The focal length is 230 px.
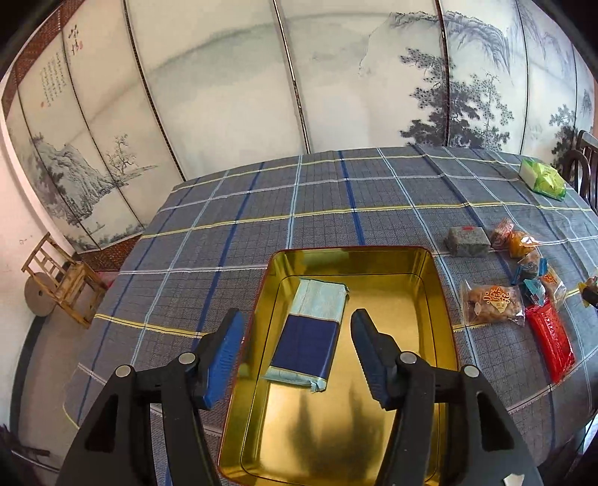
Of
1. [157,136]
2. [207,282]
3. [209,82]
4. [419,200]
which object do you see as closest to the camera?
[207,282]

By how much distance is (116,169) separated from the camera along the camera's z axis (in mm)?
800

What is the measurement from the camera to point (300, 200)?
41.4cm

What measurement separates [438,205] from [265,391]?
0.377 metres

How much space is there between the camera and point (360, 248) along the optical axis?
238 mm

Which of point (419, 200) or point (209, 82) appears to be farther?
point (209, 82)

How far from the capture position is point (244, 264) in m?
0.325

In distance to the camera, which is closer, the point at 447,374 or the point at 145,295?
the point at 447,374

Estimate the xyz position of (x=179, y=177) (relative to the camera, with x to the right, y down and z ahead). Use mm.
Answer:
(-473, -310, 800)

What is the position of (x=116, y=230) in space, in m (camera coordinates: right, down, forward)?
(-1.103, -0.149, 1.081)

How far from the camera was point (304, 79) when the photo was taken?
0.537m

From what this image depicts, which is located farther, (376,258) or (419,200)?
(419,200)

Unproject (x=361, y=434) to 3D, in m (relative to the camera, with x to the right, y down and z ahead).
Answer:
(0.056, 0.157, 0.150)

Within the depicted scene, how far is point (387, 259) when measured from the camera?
9.53 inches

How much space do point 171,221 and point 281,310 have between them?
373 mm

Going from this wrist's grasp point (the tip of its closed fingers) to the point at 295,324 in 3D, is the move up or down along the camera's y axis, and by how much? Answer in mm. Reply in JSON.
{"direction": "down", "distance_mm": 36}

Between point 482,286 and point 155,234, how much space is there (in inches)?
23.46

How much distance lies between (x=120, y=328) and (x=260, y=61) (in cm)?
74.6

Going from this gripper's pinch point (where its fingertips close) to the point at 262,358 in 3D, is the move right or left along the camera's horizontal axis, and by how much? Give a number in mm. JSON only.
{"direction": "left", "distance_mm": 36}

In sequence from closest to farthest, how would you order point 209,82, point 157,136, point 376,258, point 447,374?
point 447,374 < point 376,258 < point 209,82 < point 157,136

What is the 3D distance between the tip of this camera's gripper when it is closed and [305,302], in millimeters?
111

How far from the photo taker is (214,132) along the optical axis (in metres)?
0.669

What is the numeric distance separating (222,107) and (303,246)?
0.598 meters

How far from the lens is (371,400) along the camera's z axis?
171mm

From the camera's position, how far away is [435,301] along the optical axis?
195 mm

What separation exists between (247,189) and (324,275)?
31.0cm

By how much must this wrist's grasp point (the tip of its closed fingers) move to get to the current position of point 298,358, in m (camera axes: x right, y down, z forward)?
(0.001, 0.062, 0.068)
